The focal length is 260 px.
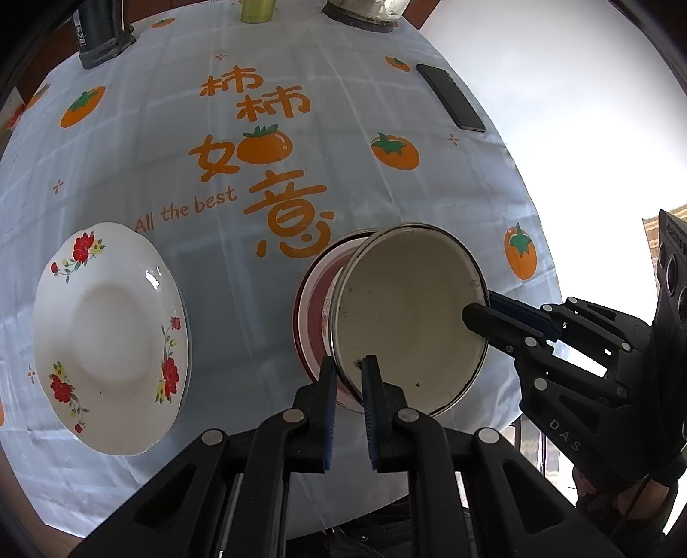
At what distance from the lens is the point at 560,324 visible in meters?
0.12

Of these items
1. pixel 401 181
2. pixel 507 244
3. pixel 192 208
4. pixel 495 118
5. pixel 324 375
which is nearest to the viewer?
pixel 324 375

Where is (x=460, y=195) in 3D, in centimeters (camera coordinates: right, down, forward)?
(14.4, -12.6, 29.3)

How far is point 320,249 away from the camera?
8.98 inches

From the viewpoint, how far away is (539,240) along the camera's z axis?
344mm

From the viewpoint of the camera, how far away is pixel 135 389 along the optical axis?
15.0 centimetres

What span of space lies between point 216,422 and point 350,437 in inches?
4.67

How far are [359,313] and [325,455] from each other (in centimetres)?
10.3

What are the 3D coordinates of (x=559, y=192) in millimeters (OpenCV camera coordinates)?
(1114, -537, 963)

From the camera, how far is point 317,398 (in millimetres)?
90

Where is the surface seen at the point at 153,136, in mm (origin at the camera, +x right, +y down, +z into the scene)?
(-210, -174, 190)

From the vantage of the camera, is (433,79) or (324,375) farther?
(433,79)

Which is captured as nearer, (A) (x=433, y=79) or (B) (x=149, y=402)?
(B) (x=149, y=402)

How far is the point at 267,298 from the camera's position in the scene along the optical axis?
20.9cm

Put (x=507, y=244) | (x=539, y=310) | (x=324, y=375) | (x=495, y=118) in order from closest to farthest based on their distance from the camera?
(x=324, y=375) → (x=539, y=310) → (x=507, y=244) → (x=495, y=118)

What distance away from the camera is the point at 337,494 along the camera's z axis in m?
0.20

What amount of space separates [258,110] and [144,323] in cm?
24.6

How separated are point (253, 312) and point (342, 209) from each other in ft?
0.41

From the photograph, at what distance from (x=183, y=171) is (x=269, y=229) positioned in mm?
111

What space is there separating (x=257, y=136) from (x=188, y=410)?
267mm

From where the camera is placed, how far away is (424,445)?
0.06 meters

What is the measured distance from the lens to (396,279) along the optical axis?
0.544ft

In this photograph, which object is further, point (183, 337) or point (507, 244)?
point (507, 244)
